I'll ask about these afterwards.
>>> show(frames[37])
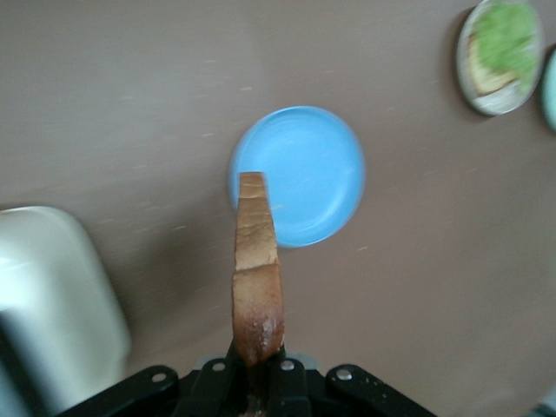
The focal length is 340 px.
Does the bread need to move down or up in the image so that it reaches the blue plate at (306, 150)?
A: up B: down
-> A: up
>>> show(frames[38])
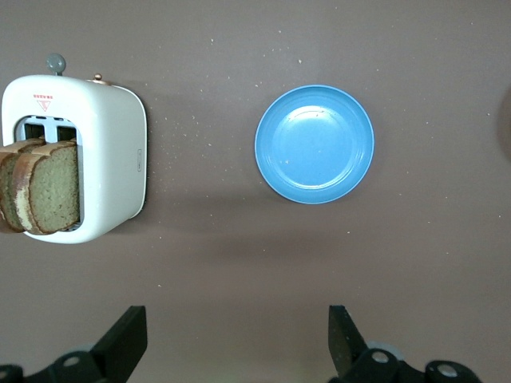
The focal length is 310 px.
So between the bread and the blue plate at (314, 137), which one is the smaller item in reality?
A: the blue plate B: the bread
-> B: the bread
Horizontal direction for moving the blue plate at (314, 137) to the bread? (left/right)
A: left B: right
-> A: left
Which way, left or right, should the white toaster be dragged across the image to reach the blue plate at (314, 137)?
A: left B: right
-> B: right
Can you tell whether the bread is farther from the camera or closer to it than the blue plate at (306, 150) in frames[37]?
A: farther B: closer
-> B: closer
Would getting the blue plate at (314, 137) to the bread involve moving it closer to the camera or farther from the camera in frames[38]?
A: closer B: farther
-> A: closer
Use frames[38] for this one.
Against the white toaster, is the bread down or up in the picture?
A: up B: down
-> B: down
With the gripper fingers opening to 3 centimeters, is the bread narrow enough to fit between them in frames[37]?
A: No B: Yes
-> B: Yes
